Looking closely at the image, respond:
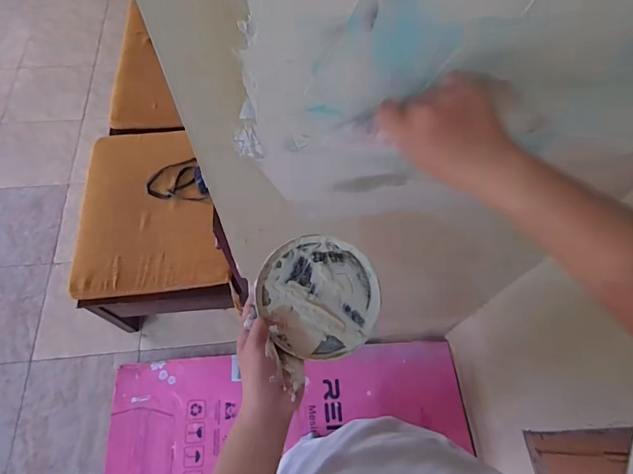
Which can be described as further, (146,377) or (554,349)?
(146,377)

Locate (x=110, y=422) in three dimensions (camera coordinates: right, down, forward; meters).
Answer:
(-0.702, 0.631, 1.341)

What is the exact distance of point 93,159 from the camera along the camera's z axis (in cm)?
134.7

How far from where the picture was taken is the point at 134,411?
1.359 metres

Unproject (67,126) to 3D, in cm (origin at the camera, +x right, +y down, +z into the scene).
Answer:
(-116.9, -51.8, 185.6)

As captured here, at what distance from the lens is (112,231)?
49.95 inches

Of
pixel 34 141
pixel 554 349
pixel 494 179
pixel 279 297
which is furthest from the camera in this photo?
pixel 34 141

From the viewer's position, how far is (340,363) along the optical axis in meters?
1.436

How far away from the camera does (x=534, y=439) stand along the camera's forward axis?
1009mm

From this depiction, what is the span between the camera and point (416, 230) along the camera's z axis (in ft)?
4.413

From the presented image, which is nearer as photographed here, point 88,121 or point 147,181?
point 147,181

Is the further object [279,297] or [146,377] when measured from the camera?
[146,377]

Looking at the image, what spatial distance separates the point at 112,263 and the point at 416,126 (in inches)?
44.59

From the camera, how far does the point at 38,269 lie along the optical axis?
158.5 cm

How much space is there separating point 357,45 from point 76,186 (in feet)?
5.740

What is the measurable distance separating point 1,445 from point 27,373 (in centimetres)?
23.0

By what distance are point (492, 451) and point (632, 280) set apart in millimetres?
1173

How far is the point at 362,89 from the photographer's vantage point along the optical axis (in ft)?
1.353

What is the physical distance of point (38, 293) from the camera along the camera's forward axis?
1519mm

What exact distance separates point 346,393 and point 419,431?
935mm

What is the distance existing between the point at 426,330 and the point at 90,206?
123.3 cm

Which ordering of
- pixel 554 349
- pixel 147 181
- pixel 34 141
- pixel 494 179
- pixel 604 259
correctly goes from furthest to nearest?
1. pixel 34 141
2. pixel 147 181
3. pixel 554 349
4. pixel 494 179
5. pixel 604 259

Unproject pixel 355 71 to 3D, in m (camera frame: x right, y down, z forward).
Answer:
(0.039, -0.165, 0.394)
